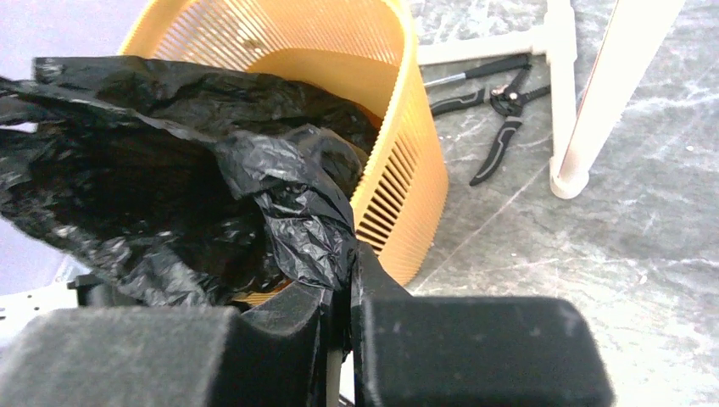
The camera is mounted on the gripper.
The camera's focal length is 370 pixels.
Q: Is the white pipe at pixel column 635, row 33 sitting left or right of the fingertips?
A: right
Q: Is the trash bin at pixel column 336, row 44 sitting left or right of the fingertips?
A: left
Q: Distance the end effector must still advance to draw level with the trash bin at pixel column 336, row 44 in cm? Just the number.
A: 24.4
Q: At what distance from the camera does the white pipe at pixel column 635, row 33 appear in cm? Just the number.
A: 16.7
